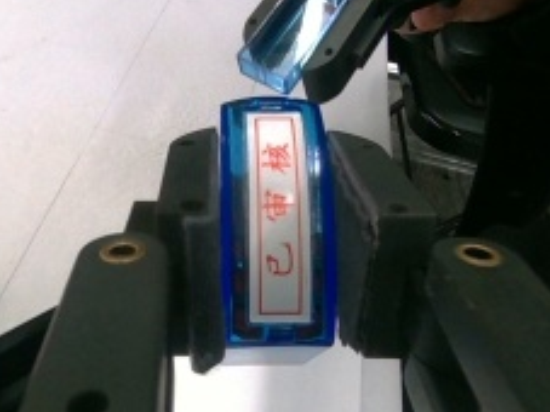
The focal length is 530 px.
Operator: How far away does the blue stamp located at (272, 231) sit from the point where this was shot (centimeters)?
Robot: Maybe 10.2cm.
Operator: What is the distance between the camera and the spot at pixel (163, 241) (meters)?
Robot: It's about 0.087m away.
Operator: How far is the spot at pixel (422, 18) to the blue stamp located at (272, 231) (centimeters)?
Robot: That's roughly 15.2cm.
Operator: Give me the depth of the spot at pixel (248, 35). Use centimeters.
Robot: Roughly 20.0cm.
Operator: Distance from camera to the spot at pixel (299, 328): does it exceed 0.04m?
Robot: Yes
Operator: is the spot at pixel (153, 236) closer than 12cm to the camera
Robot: Yes
